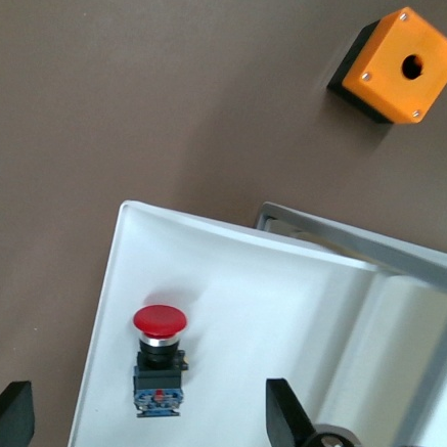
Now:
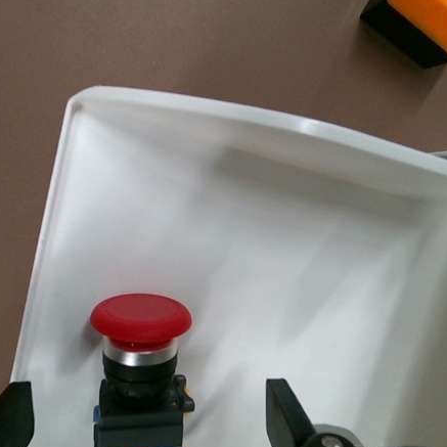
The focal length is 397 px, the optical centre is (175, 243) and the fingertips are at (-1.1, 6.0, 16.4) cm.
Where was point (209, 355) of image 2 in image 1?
[199, 339]
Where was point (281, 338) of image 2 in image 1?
[243, 330]
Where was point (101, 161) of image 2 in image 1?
[140, 233]
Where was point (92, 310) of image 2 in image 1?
[133, 315]
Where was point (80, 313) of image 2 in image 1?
[127, 315]
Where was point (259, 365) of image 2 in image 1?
[229, 344]
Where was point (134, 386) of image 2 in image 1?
[156, 356]
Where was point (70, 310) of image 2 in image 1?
[121, 313]
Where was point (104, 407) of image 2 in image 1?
[139, 366]
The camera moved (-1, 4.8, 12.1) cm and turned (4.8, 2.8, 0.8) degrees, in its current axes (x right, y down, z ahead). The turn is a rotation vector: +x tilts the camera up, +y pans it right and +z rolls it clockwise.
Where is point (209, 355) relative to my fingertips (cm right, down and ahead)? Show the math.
Match in image 1: (199, 339)
Lens distortion: small
With the camera's turn undone = (199, 339) rotated by (-4.8, -2.8, -0.8) degrees = (182, 375)
Parallax in x = 182 - 209 = -27 px
Pixels from centre = 182 - 175 = 7 px
Depth = (focal length × move right - pixels from centre × move ahead) / parallax = (397 × (-1) - 7 × 12.1) / (-27) = (-397 - 84.7) / (-27) = -481.7 / (-27) = 17.8 cm
Right of the camera = (x - centre x) × depth / focal length = (209 - 175) × 17.8 / 397 = 1.5 cm
Down from the camera = (y - centre y) × depth / focal length = (355 - 243) × 17.8 / 397 = 5.0 cm
From the fingertips = (right, down, depth) - fingertips = (1.5, 5.0, 17.8) - (-1.1, 6.0, 16.4) = (2.6, -1.0, 1.4) cm
Between the fingers? no
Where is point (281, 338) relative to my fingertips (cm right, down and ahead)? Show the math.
Match in image 1: (243, 330)
Lens distortion: small
With the camera's turn undone = (243, 330) rotated by (-4.8, -2.8, -0.8) degrees = (226, 364)
Parallax in x = 226 - 281 = -55 px
Pixels from centre = 226 - 175 = 51 px
Depth = (focal length × move right - pixels from centre × move ahead) / parallax = (397 × (-1) - 51 × 12.1) / (-55) = (-397 - 617.1) / (-55) = -1014.1 / (-55) = 18.4 cm
Right of the camera = (x - centre x) × depth / focal length = (281 - 175) × 18.4 / 397 = 4.9 cm
Down from the camera = (y - centre y) × depth / focal length = (338 - 243) × 18.4 / 397 = 4.4 cm
From the fingertips = (right, down, depth) - fingertips = (4.9, 4.4, 18.4) - (-1.1, 6.0, 16.4) = (6.0, -1.6, 2.0) cm
Between the fingers? no
